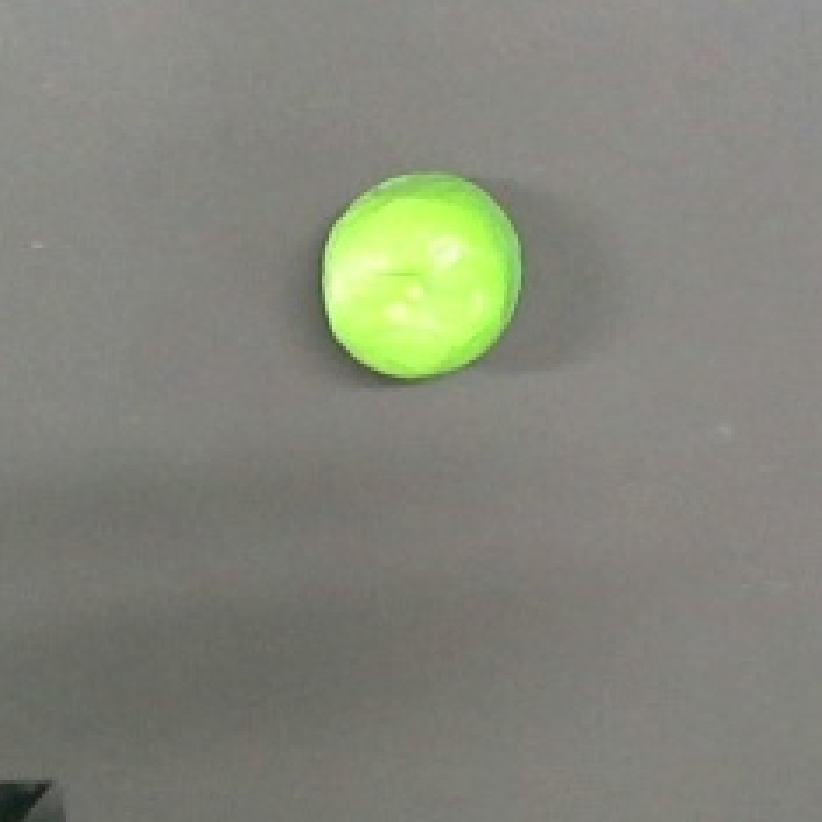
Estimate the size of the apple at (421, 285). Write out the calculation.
Real size ≈ 7.5 cm
Opposite edges: (421, 176), (421, 379)
Size in pixels = 379 - 176 = 203 px
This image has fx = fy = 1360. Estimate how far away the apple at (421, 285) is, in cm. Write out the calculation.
Distance = focal length * real size / size in pixels = 1360 * 7.5 / 203 = 50.2 cm
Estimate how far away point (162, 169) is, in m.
0.55
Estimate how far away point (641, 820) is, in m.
0.61
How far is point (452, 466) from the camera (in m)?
0.57
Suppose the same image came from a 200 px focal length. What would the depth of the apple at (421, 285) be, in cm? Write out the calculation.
Distance = focal length * real size / size in pixels = 200 * 7.5 / 203 = 7.4 cm
